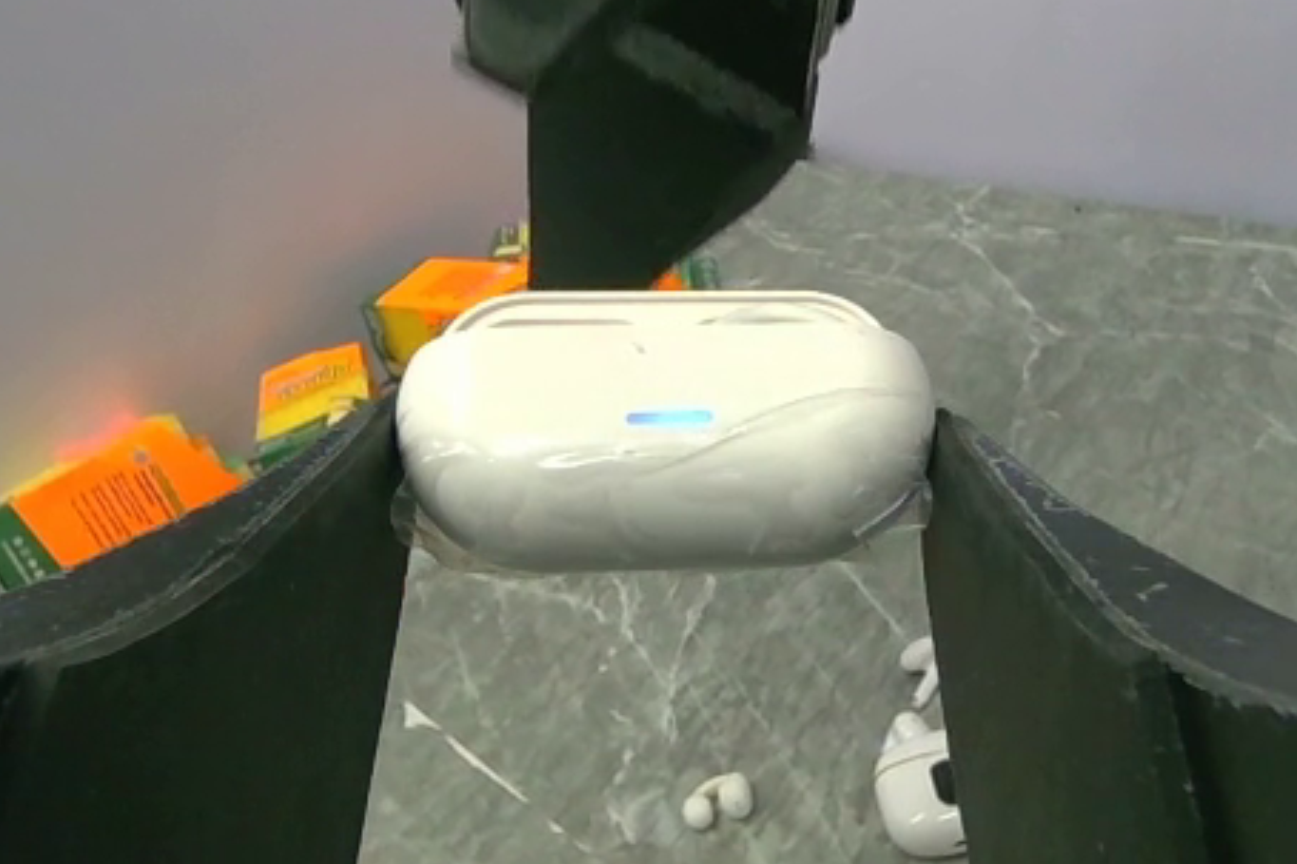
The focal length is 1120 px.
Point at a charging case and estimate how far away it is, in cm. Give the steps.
Location: (585, 432)
Edge pixels: (400, 432), (930, 432)
Apparent span = 930 − 400 = 530 px
True span ≈ 6.3 cm
Depth = focal length × true span ÷ apparent span = 1120 × 6.3 ÷ 530 = 13.3 cm
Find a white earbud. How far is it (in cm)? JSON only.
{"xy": [731, 794], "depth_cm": 43.6}
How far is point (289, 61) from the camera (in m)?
0.75
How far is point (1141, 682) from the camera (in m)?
0.07
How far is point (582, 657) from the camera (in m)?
0.53
